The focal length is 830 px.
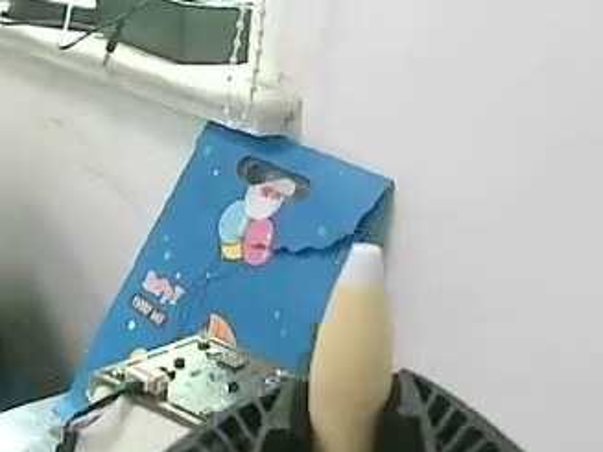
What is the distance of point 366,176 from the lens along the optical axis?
21.99 inches

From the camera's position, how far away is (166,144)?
0.740m

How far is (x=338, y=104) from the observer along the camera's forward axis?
1.907ft

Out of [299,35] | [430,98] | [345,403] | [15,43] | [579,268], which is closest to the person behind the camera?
[345,403]

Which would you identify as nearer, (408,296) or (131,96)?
(408,296)

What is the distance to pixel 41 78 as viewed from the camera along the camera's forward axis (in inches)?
34.44

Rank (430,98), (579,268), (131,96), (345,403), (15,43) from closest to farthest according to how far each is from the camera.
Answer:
(345,403)
(579,268)
(430,98)
(131,96)
(15,43)

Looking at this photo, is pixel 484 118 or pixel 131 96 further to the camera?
pixel 131 96

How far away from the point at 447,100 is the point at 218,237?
0.195 m

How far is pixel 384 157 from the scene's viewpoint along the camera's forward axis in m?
0.556

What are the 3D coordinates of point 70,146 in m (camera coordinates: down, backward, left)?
(-0.078, -0.857, 0.225)

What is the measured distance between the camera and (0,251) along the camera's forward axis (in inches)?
39.46

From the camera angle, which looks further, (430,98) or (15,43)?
(15,43)

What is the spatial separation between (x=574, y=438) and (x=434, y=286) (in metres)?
0.129

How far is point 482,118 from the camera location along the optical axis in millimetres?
497

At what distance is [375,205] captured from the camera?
0.553 meters

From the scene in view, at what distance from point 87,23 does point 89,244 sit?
0.700ft

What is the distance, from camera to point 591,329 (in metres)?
0.461

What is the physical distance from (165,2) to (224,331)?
28.7 cm

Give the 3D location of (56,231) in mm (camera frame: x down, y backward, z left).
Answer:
(6, -904, 252)

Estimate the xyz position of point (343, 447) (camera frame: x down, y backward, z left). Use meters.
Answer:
(0.032, -0.122, -0.006)

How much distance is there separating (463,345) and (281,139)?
0.663ft

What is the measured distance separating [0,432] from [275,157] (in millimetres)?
283
